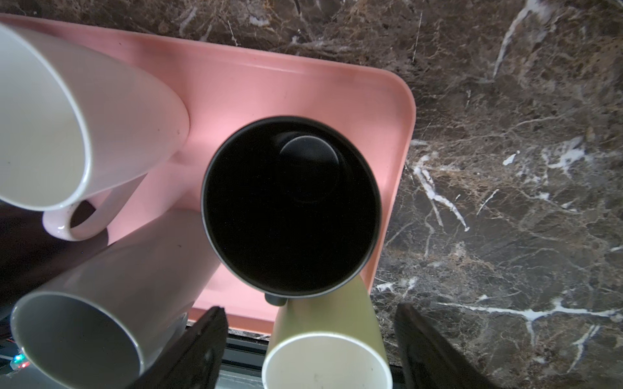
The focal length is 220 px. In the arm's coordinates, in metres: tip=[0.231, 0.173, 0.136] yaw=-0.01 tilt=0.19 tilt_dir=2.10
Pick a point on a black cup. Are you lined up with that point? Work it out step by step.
Black cup: at (290, 201)
Spot straight below the gripper: (314, 266)
Gap right in the image: about -0.027 m
Gap up in the image: about 0.008 m
Image right, in the arm's axes = (cos(yaw), sin(yaw)) = (cos(-0.01), sin(-0.01)) = (1.000, -0.010)
Image up, in the arm's axes = (-sin(yaw), cos(yaw)) = (0.010, 1.000)
Move = gap right * image right + gap up * image up = -0.027 * (1.000, -0.010) + 0.008 * (0.010, 1.000) = (-0.027, 0.008) m
Target = tip + move = (0.231, 0.173) + (-0.027, 0.008) = (0.204, 0.181) m
Distance to move = sqrt((-0.027)^2 + 0.008^2) = 0.028 m
Lined up (within 0.02 m)? 0.028 >= 0.02, so no
